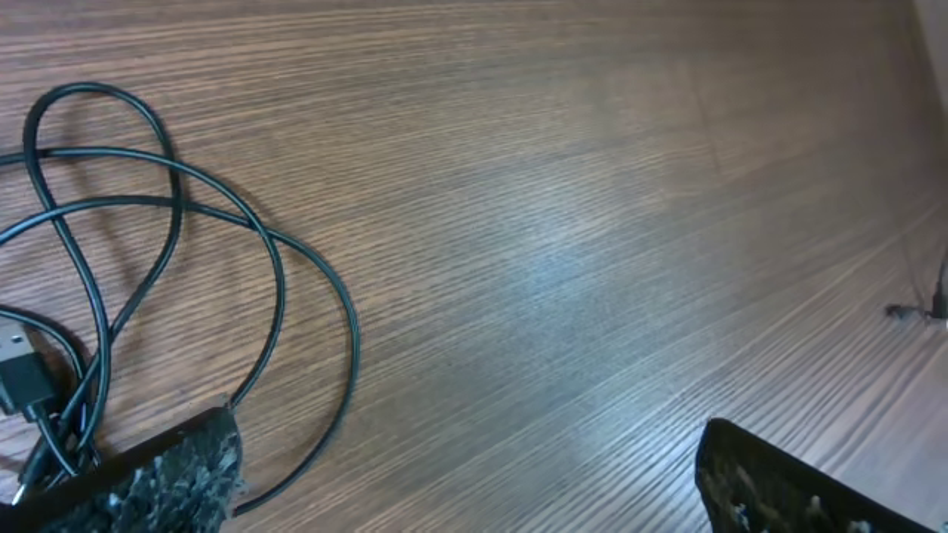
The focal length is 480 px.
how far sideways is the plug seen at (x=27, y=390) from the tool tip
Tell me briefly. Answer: Looks like 14.8 cm left.
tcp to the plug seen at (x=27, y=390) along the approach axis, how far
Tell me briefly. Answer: 5.3 cm or so.
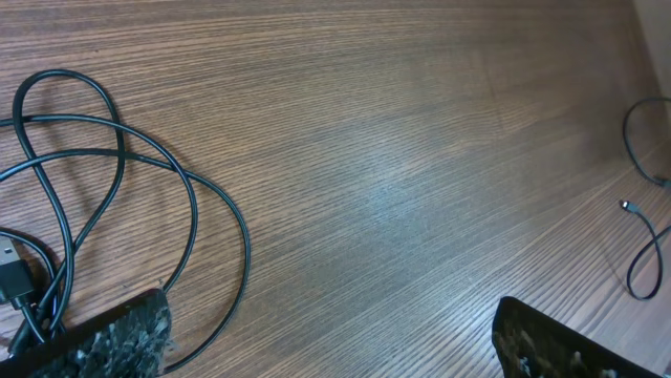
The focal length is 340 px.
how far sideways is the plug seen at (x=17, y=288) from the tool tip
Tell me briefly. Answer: Looks like 15.0 cm left.
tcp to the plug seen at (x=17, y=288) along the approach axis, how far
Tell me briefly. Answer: 5.1 cm or so.
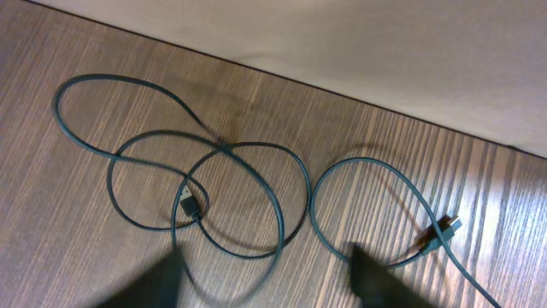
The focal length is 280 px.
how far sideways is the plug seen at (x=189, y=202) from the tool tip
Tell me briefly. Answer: Looks like 8.3 cm left.
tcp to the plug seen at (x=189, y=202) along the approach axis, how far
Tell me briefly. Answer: 16.0 cm or so.
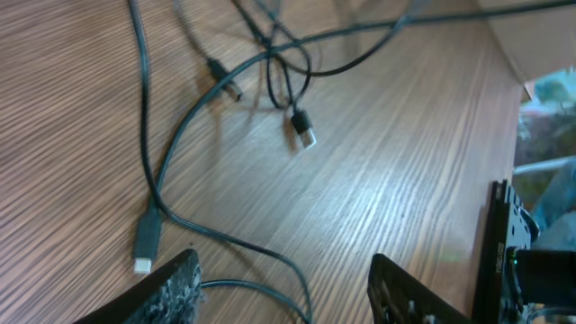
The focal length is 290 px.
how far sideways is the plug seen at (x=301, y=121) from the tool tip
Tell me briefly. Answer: Looks like 1.1 cm right.
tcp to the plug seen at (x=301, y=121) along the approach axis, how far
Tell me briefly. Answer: 15.9 cm or so.
